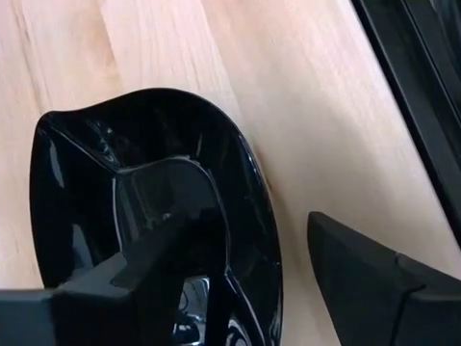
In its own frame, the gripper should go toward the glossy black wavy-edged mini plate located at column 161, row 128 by 3 cm to the left and 3 cm up.
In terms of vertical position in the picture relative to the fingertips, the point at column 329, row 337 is further down.
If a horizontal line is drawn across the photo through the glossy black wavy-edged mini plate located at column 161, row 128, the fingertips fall below it.
